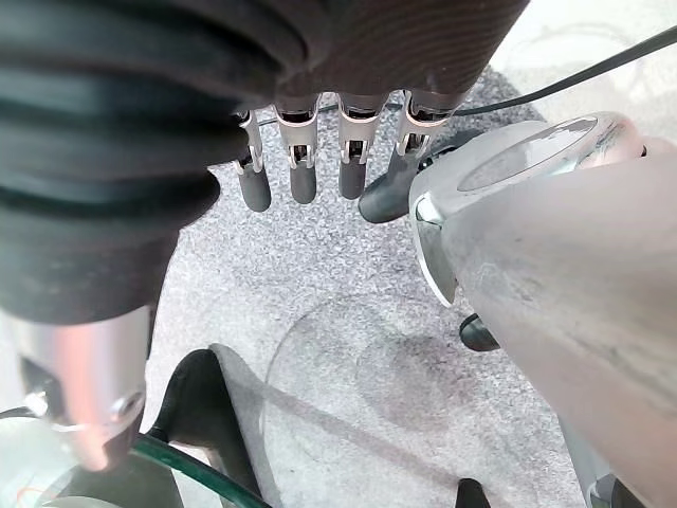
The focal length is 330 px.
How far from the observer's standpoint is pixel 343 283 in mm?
602

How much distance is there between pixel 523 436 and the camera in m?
0.623

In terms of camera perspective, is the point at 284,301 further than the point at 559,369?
Yes

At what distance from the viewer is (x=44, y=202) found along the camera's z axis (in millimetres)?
42

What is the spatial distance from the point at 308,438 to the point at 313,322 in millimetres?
304

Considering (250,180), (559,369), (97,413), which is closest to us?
(97,413)

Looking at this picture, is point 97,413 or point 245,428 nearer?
point 97,413

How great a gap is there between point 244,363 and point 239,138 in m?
0.727

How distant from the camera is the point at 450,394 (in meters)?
0.630

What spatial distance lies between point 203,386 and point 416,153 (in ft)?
2.206

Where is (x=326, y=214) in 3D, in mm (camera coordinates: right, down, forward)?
(8, -97, 565)

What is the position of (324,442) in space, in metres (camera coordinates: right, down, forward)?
(0.006, 0.384, 0.760)

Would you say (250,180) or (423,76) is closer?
(423,76)

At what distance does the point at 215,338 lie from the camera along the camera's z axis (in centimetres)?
73.2

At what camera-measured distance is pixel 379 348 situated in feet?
2.082

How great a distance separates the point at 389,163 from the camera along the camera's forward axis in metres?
0.500

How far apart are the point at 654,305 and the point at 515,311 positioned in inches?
1.46

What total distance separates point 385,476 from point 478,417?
262 millimetres

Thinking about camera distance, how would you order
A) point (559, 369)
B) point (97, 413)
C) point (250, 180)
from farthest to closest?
point (250, 180)
point (559, 369)
point (97, 413)

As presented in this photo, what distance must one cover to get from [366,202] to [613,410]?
18.31 inches

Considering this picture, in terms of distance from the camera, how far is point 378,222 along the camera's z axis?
1.775ft

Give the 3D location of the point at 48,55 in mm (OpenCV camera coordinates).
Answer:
(-28, -22, 34)

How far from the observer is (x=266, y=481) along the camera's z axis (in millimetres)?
858
